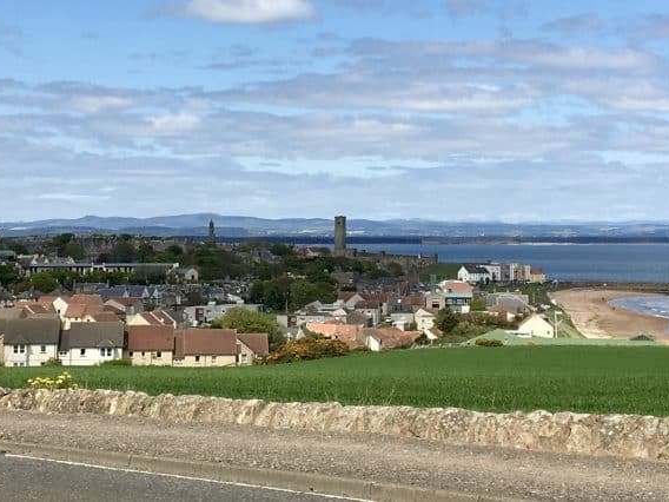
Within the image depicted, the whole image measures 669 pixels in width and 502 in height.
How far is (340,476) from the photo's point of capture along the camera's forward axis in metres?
12.3

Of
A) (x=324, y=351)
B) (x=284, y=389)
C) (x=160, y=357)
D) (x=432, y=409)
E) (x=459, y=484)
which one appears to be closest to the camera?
(x=459, y=484)

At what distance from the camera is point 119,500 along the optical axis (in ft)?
37.6

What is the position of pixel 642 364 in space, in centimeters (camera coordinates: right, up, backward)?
(935, -346, -3690)

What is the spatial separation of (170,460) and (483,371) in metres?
18.6

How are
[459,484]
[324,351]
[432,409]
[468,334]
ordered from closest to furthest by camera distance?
[459,484]
[432,409]
[324,351]
[468,334]

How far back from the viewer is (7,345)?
71099 millimetres

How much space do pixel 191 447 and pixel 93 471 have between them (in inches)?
53.4

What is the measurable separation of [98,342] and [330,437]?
57.2 m

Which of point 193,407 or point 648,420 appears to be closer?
point 648,420

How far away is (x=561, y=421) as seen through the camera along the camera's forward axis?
13.5 metres

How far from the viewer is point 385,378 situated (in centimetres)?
2523

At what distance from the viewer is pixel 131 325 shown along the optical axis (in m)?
74.7

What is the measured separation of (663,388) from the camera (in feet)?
72.6

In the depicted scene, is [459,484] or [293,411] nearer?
[459,484]

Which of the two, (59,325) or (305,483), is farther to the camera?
(59,325)

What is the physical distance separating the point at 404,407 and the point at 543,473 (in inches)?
130

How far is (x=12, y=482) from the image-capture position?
40.5 ft

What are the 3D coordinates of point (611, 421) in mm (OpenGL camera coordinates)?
(3041, -1869, -13309)

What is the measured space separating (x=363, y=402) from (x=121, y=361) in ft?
150

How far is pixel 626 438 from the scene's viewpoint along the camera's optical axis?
513 inches

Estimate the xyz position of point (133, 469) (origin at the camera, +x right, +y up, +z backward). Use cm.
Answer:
(-222, -242, -1322)

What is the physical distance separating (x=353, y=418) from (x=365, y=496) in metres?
3.24
